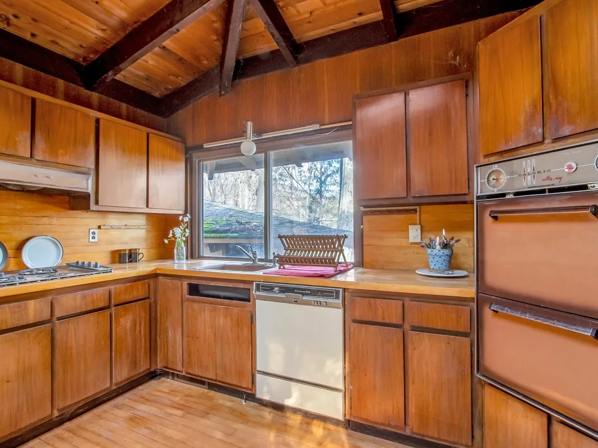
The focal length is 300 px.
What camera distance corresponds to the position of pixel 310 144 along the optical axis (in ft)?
8.87

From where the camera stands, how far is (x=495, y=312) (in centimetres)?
142

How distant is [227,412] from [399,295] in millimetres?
1417

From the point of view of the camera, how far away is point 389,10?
6.83 feet

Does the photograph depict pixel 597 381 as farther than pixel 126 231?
No

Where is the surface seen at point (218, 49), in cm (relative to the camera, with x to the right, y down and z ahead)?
(-72, -158, 274)

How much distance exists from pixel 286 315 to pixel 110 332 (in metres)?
1.31

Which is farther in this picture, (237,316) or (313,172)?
(313,172)

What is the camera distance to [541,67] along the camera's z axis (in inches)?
50.3

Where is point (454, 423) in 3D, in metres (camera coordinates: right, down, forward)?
(0.81, 1.03, 1.56)

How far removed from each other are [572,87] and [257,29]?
223 cm

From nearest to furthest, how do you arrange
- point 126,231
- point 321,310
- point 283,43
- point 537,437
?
point 537,437
point 321,310
point 283,43
point 126,231

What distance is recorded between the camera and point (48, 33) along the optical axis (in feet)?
7.36

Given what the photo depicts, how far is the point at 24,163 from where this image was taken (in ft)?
6.53

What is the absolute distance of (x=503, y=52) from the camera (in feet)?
4.65

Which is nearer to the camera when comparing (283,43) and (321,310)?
(321,310)

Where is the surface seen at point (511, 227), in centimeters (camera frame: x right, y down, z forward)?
(96, 1, 135)

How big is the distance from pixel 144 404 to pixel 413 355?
74.2 inches

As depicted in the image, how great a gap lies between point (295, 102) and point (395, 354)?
2183mm

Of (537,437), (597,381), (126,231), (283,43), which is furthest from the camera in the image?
(126,231)

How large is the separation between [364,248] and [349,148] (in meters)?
0.88

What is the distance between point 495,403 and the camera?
1.45 metres

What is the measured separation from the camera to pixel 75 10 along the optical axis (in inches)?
82.5
